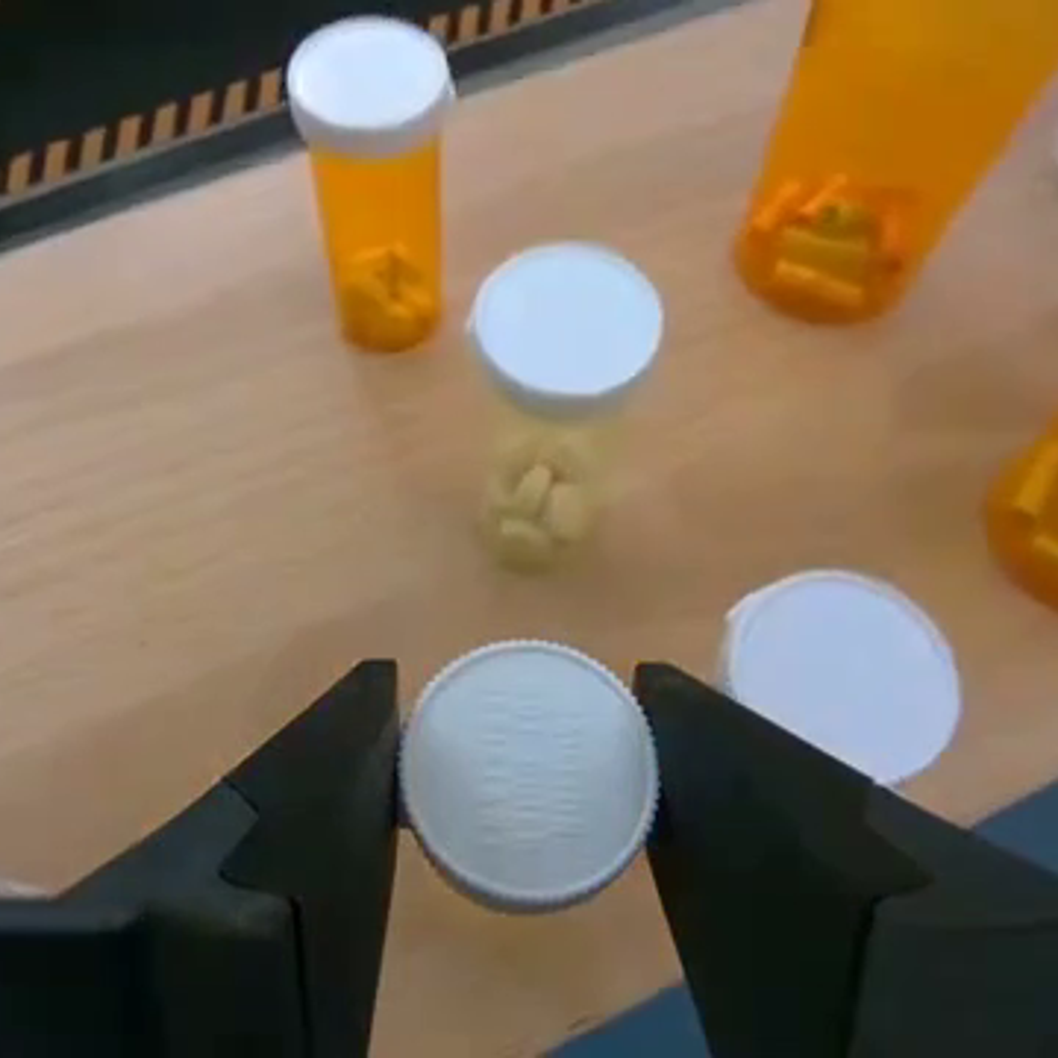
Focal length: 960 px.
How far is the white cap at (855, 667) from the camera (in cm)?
10.8
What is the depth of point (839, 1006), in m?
0.063
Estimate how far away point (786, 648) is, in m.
0.109
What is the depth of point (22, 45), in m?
1.667
